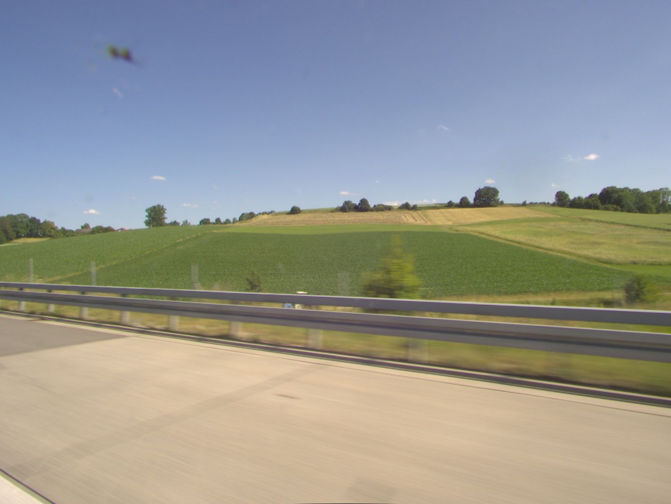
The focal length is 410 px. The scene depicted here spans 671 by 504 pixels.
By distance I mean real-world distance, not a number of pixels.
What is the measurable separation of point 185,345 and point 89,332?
310cm

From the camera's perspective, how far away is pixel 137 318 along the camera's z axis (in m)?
11.1

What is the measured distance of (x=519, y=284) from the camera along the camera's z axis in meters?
75.5

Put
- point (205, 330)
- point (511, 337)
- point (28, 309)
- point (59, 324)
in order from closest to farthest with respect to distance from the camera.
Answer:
point (511, 337) < point (205, 330) < point (59, 324) < point (28, 309)

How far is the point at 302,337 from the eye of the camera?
8361 mm

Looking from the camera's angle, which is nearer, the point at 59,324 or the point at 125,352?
the point at 125,352

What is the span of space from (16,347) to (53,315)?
17.5 ft

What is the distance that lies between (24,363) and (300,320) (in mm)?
4295

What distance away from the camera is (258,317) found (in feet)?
25.3

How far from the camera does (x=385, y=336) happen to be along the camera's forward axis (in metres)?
6.23

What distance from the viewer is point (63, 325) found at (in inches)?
407

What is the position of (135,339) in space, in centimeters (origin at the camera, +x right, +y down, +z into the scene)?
(-410, 172, 852)

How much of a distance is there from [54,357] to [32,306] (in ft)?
31.7

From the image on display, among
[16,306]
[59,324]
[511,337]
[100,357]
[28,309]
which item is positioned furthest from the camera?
[16,306]

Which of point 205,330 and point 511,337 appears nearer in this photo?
point 511,337

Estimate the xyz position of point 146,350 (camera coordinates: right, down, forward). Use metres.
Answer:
(-3.35, 1.68, 7.36)

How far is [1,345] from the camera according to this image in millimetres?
7799

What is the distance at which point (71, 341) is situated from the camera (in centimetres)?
822

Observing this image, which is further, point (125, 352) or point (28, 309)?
point (28, 309)

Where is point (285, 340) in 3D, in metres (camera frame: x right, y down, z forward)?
(-0.97, 1.66, 8.02)

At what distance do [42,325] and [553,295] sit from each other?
68.4 metres

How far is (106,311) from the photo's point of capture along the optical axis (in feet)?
42.5

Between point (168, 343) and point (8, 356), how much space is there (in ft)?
8.16
